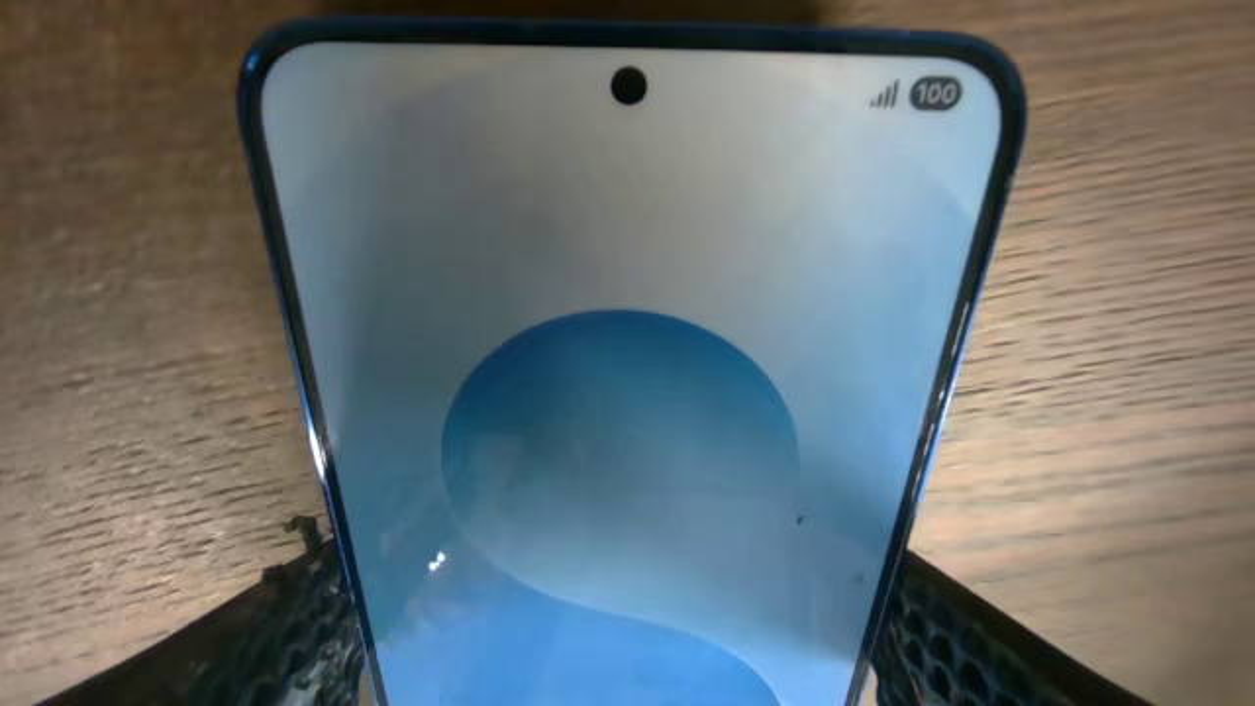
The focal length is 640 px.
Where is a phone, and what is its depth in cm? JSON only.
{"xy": [630, 228], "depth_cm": 6.6}
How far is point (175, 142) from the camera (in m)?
0.071
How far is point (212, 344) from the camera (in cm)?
8.3
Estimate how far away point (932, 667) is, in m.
0.077
